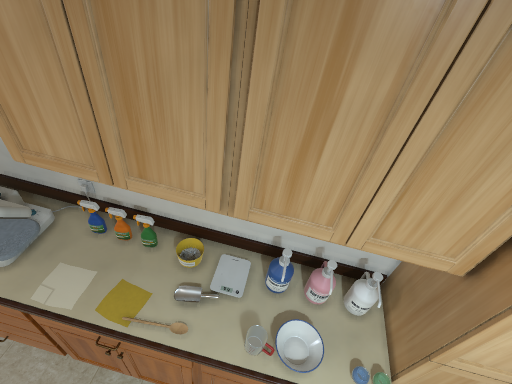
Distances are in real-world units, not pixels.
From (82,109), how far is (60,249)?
99.5 centimetres

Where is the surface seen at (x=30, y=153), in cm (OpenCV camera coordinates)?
(-79.8, -13.6, 101.5)

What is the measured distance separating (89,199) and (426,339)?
176.7 cm

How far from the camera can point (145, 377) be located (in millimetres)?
1744

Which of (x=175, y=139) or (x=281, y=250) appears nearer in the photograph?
(x=175, y=139)

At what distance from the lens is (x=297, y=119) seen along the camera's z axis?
0.72 meters

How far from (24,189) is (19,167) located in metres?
0.17

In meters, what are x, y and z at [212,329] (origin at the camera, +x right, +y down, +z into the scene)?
(-0.198, 0.627, 1.309)

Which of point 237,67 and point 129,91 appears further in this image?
point 129,91

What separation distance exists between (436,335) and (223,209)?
2.986ft

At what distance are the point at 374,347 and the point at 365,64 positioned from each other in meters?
1.29

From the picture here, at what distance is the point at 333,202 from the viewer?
0.87 meters

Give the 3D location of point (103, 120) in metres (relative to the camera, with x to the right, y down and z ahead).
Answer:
(-0.446, -0.209, 0.840)

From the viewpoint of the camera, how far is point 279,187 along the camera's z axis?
87.8cm

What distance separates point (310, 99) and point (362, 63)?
0.430 feet

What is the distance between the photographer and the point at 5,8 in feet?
2.26

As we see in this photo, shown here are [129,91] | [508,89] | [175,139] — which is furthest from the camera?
[175,139]

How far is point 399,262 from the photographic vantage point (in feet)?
4.79

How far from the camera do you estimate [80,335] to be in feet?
4.62

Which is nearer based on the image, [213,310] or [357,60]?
[357,60]

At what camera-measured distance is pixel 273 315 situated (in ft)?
4.57

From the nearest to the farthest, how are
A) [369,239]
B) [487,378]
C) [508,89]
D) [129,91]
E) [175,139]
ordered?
[508,89] → [129,91] → [175,139] → [369,239] → [487,378]

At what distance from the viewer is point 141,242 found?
158.6cm
